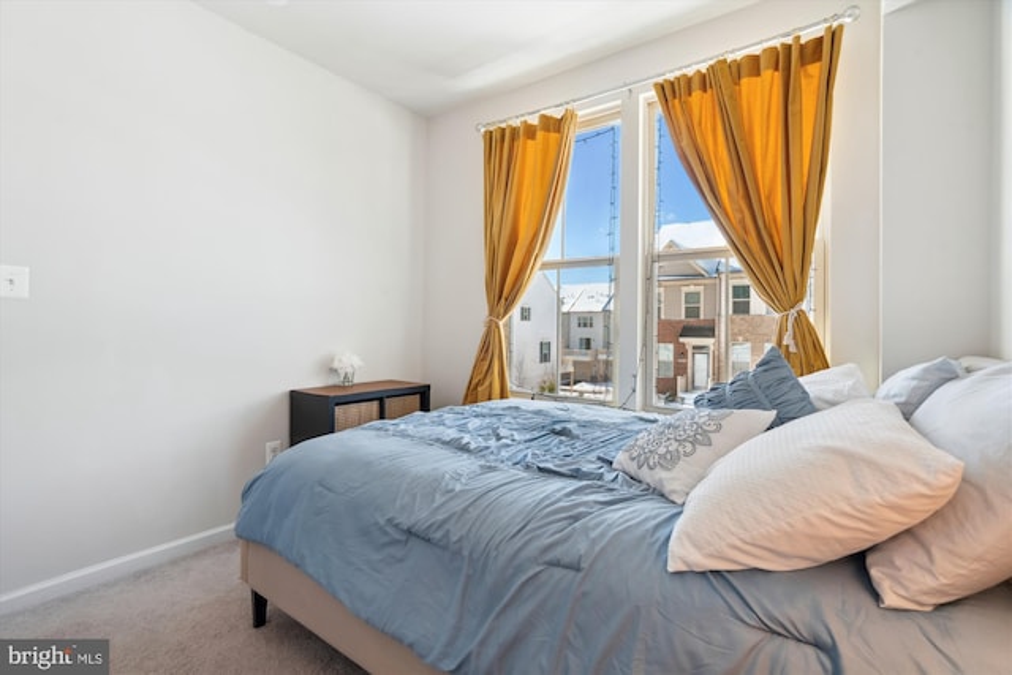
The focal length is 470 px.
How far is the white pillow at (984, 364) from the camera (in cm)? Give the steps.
Edge pixels: (964, 370), (1003, 359)
Actual size ~ 12.8 cm
Size in pixels = sqrt((1003 - 964)**2 + (370 - 359)**2) = 41 px
Depth = focal length * actual size / size in pixels = 470 * 12.8 / 41 = 146.7 cm
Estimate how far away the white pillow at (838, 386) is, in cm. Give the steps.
Edge pixels: (806, 391), (864, 375)
Actual size ~ 19.4 cm
Size in pixels = sqrt((864 - 806)**2 + (391 - 375)**2) = 60 px
Depth = focal length * actual size / size in pixels = 470 * 19.4 / 60 = 152.0 cm
